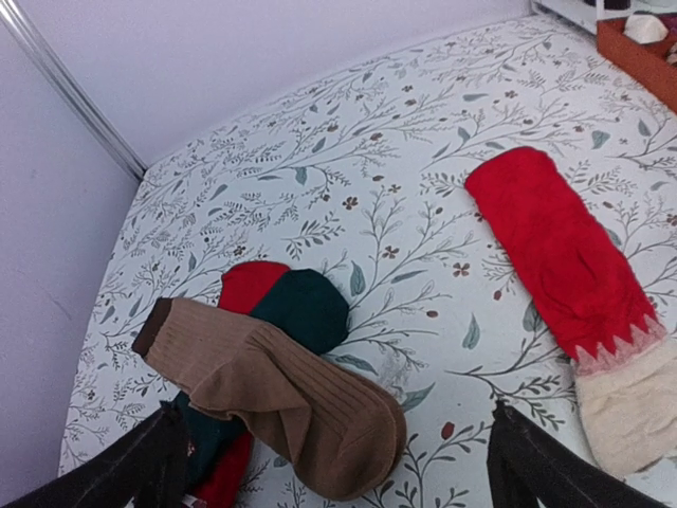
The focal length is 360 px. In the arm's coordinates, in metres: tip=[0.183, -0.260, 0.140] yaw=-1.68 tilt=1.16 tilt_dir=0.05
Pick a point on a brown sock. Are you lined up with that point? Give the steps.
Brown sock: at (334, 423)
Spot straight below the gripper: (410, 465)
Offset right in the image ~ -0.047 m
Offset up in the image ~ 0.031 m
Image right, in the arm's axes = (cos(yaw), sin(yaw)) = (cos(-1.68), sin(-1.68)) = (-0.109, -0.994)
Image up, in the arm's axes = (-sin(yaw), cos(yaw)) = (0.994, -0.109)
Move = offset right * image right + offset up * image up = -0.047 * (-0.109, -0.994) + 0.031 * (0.994, -0.109) = (0.036, 0.043) m
New position = tip + move = (0.183, -0.260) + (0.036, 0.043) = (0.219, -0.217) m
Distance to move = sqrt(0.036**2 + 0.043**2) = 0.056 m
Lined up (within 0.02 m)? 0.056 >= 0.02, so no
